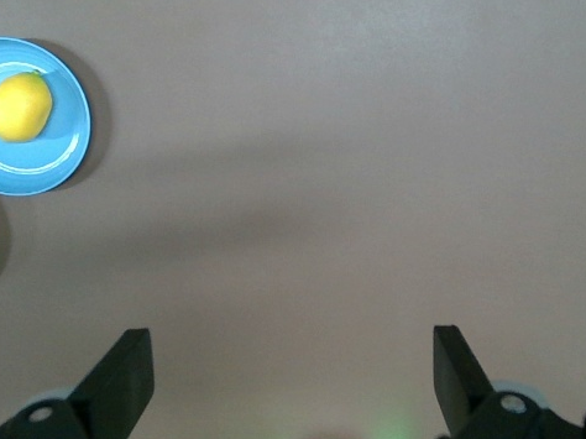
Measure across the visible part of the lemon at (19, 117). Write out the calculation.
Real size: about 8.1 cm
Edge pixels: (19, 73), (19, 141)
Size in pixels = 141 - 73 = 68 px
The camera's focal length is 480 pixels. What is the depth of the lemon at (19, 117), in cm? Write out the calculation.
Depth = focal length * real size / size in pixels = 480 * 8.1 / 68 = 57.2 cm
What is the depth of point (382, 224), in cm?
65.1
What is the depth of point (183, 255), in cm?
65.5
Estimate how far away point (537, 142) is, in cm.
63.3
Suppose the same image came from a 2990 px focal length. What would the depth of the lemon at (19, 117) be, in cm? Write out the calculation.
Depth = focal length * real size / size in pixels = 2990 * 8.1 / 68 = 356.2 cm
